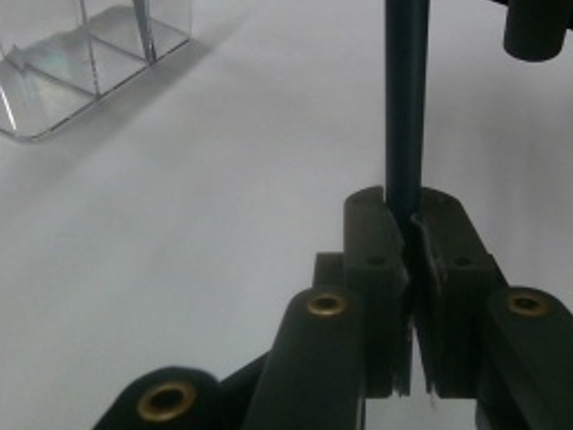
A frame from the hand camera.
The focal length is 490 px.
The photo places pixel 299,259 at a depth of 8.2 in.
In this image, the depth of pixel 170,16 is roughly 10.9 in.
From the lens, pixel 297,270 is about 8.0 in away.
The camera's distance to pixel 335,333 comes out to 2.6 in.
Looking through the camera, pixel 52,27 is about 8.4 in away.
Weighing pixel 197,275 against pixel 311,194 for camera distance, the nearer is pixel 197,275.
